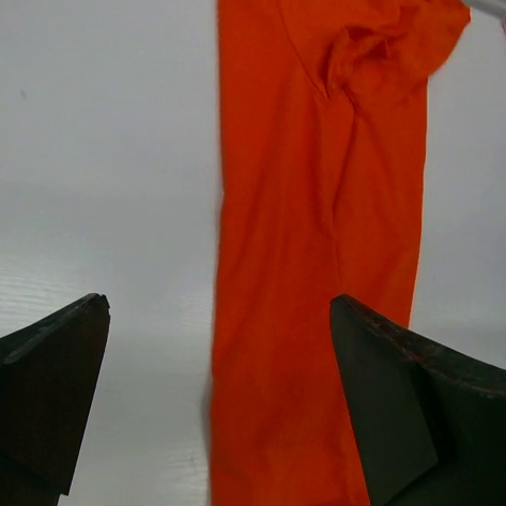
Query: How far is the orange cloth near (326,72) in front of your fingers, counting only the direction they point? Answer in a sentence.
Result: Looking down the gripper's axis, the fingertips are behind the orange cloth by 0.319 metres.
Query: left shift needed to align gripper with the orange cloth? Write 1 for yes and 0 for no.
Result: 0
